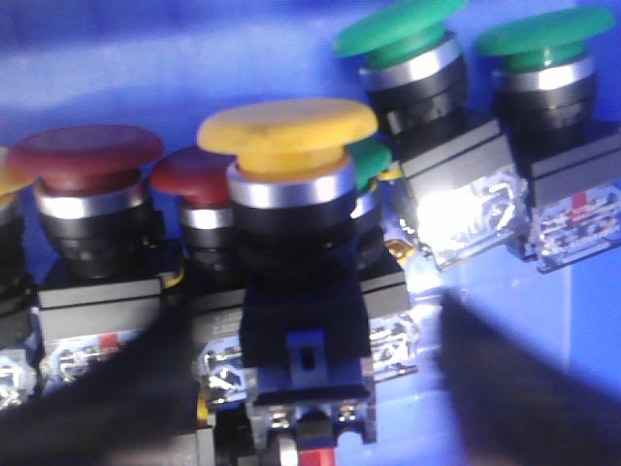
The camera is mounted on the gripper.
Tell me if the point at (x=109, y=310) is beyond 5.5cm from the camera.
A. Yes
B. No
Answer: A. Yes
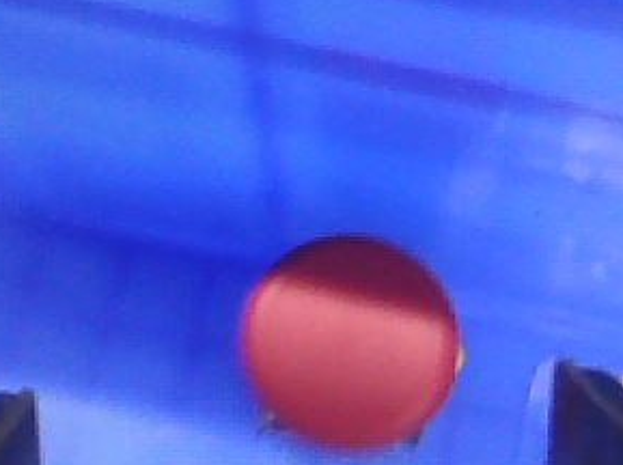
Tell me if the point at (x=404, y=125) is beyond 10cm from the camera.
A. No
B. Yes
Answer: B. Yes
